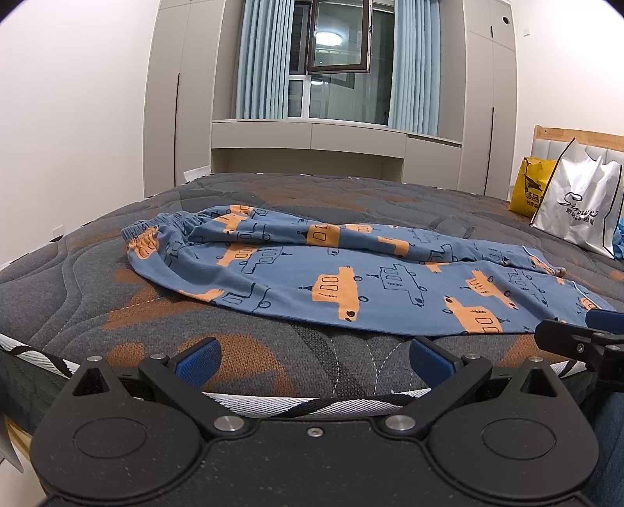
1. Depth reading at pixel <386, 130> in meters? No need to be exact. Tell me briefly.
Measured from the camera, pixel <386, 130> is 1.8 m away.
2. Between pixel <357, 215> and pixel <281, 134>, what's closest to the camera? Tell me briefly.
In the depth comparison of pixel <357, 215> and pixel <281, 134>, the closer one is pixel <357, 215>.
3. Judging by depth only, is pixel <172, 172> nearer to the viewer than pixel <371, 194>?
No.
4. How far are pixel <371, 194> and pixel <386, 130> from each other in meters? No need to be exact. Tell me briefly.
From pixel <371, 194> to pixel <386, 130> it is 1.1 m.
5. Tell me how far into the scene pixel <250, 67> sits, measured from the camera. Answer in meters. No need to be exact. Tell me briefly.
Pixel <250, 67> appears at a camera distance of 1.9 m.
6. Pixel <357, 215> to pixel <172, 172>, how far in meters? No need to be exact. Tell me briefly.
Pixel <357, 215> and pixel <172, 172> are 1.8 m apart.
